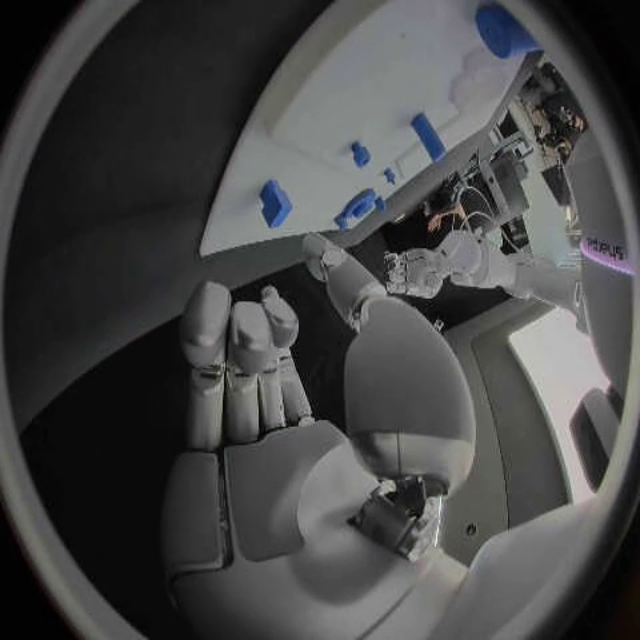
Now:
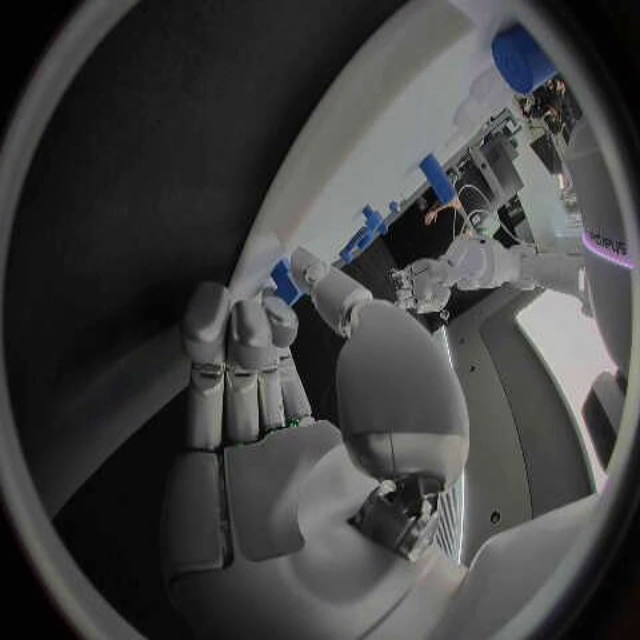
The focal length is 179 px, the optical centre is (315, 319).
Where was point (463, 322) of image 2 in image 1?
[456, 334]
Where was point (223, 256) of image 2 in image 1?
[216, 150]
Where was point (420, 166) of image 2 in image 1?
[412, 123]
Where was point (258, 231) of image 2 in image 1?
[250, 129]
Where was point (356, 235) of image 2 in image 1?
[352, 201]
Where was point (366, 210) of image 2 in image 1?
[355, 147]
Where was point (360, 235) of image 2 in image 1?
[356, 201]
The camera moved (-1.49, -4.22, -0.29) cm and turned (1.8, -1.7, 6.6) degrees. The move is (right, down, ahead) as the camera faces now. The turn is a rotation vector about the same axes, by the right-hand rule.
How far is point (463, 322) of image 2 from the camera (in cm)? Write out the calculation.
Same point in image 1: (456, 334)
Lens distortion: too large to triangulate
Depth by eye ~ 267.8 cm
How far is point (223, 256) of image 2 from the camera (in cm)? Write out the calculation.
Same point in image 1: (216, 150)
Lens distortion: too large to triangulate
Depth by eye ~ 8.4 cm
